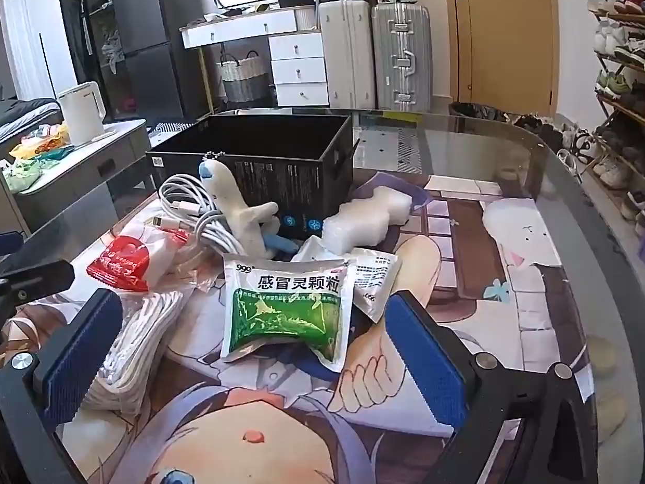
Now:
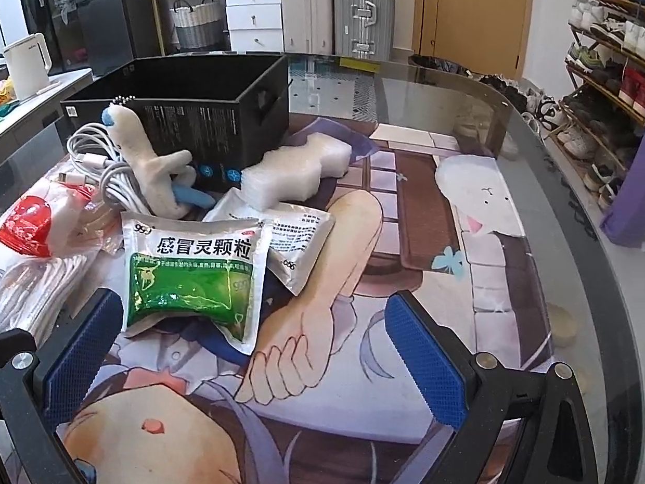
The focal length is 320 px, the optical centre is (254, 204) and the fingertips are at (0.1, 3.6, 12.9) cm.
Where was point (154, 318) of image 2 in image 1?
[254, 345]
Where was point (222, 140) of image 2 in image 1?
[306, 193]
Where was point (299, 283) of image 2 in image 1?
[378, 313]
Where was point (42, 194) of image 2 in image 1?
[137, 235]
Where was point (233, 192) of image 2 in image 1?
[313, 239]
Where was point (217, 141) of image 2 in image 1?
[302, 194]
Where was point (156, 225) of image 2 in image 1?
[255, 265]
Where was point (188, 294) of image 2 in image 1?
[287, 323]
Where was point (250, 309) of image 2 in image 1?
[340, 335]
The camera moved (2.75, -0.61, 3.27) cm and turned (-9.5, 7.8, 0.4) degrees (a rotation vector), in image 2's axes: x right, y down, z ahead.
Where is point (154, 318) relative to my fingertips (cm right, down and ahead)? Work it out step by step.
Same point in image 1: (254, 345)
Lens distortion: too large to triangulate
Depth by eye ~ 14.8 cm
Right of the camera ~ -5.0 cm
Down from the camera ~ 5.7 cm
From the fingertips = (right, down, depth) - fingertips = (-5.0, 5.7, 14.8) - (0.1, 3.6, 12.9) = (-5.1, 2.1, 1.9) cm
Between the fingers? no
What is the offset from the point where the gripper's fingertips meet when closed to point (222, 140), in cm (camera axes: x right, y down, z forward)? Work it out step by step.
Same point in image 1: (306, 193)
Lens distortion: small
With the camera's turn undone = (306, 193) rotated by (9.5, -7.8, -0.4) degrees = (262, 139)
Parallax in x = 262 - 222 = 40 px
Pixels from centre = 262 - 254 = 8 px
Depth = (focal length * move right - pixels from centre * move ahead) / parallax = (320 * 2.75 - 8 * 3.27) / 40 = (880 - 26.16) / 40 = 853.84 / 40 = 21.3 cm
Right of the camera = (x - centre x) * depth / focal length = (222 - 254) * 21.3 / 320 = -2.1 cm
Down from the camera = (y - centre y) * depth / focal length = (140 - 204) * 21.3 / 320 = -4.3 cm
From the fingertips = (right, down, depth) - fingertips = (-2.1, -4.3, 21.3) - (0.1, 3.6, 12.9) = (-2.2, -7.9, 8.4) cm
Between the fingers? no
